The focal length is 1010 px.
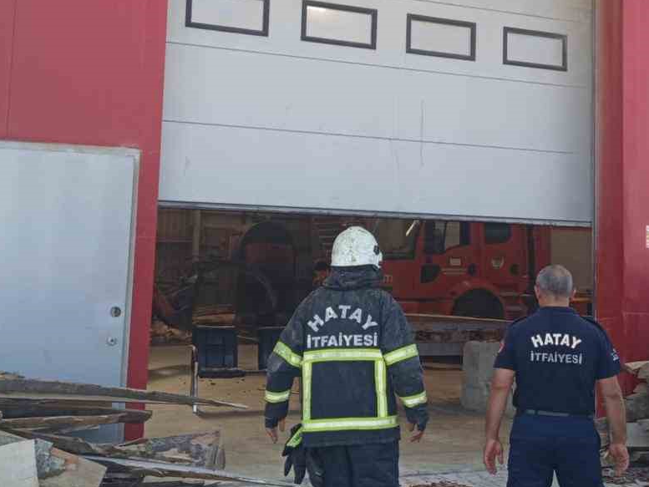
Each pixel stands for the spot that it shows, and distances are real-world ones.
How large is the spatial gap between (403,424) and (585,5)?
456cm

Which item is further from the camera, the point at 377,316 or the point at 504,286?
the point at 504,286

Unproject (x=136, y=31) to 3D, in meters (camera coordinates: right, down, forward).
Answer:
(-1.41, -1.60, 7.62)

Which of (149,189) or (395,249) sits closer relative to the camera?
(149,189)

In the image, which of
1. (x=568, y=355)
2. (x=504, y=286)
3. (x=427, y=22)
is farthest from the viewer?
(x=504, y=286)

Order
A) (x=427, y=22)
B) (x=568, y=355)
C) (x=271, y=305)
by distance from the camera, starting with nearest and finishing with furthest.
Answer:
(x=568, y=355), (x=427, y=22), (x=271, y=305)

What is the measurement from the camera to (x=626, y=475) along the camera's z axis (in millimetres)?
7871

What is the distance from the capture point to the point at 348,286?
5040 mm

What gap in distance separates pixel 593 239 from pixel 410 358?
5097 mm

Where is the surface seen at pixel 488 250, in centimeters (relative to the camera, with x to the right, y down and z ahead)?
(251, 11, 1535)

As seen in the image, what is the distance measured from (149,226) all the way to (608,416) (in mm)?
3943

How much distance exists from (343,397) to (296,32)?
170 inches

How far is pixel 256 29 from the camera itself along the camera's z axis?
8312 mm

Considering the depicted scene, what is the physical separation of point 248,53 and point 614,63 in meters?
3.53

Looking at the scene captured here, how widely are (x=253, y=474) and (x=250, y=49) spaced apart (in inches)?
132

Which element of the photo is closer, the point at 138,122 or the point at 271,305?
the point at 138,122

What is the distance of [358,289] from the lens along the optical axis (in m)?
5.06

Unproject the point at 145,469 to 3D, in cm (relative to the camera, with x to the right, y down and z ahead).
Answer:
(-88, 112, 527)

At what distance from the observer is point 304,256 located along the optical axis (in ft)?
62.8

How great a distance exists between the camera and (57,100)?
7427mm

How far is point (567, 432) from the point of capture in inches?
188

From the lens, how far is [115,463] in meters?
5.25

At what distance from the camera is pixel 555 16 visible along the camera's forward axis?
9.48m
